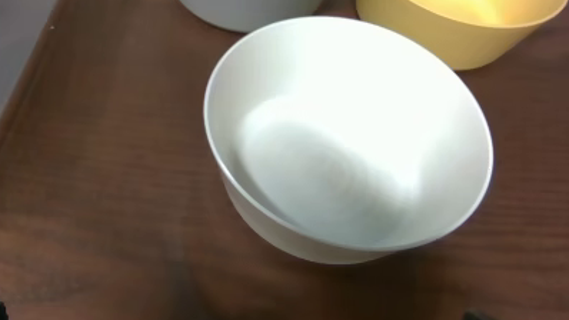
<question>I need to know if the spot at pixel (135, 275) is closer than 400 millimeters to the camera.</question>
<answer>Yes.</answer>
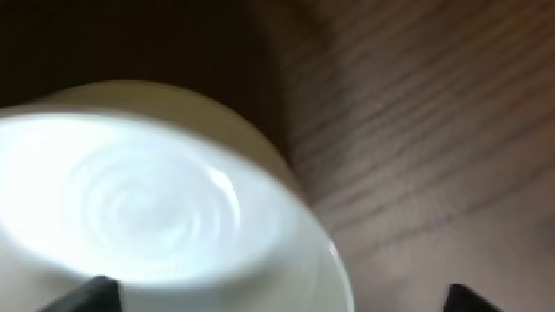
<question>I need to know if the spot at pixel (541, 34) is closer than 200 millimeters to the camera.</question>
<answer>Yes.</answer>
